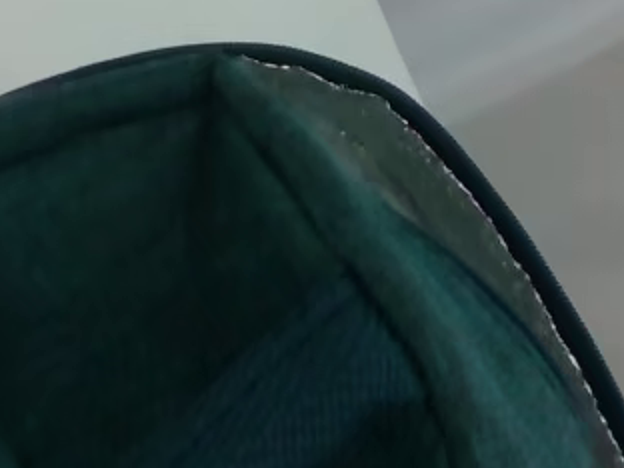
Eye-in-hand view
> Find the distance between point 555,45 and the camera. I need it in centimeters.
143.9 cm
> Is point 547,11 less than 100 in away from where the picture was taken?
yes
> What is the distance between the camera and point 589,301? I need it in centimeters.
168.9 cm
